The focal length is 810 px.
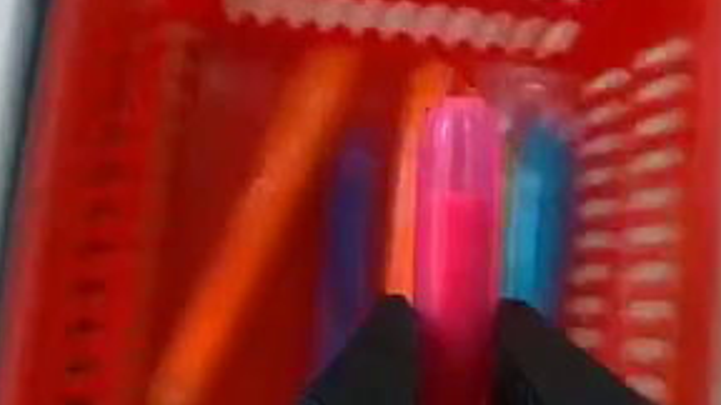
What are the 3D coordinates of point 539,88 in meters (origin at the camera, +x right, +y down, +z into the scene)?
(0.042, -0.027, 0.189)

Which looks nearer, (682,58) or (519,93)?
(682,58)

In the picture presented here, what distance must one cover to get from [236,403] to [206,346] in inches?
0.60

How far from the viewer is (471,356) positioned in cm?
9.8

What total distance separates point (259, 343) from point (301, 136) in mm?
48

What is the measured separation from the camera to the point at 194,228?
0.186 metres

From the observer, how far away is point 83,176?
0.148 meters

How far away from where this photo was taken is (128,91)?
0.162 metres

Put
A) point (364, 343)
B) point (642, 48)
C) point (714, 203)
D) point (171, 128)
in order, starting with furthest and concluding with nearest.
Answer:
1. point (171, 128)
2. point (642, 48)
3. point (714, 203)
4. point (364, 343)

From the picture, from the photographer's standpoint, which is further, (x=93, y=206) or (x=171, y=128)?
(x=171, y=128)

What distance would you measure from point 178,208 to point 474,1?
0.263ft

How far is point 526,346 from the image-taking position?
90 mm

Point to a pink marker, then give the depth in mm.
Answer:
(456, 288), 99 mm

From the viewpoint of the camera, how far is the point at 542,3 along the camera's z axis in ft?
0.545

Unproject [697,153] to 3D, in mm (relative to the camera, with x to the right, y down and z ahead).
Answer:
(60, -9, 143)

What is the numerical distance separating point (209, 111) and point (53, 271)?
6.3cm

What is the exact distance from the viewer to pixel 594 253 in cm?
17.7

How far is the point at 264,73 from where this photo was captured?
192mm
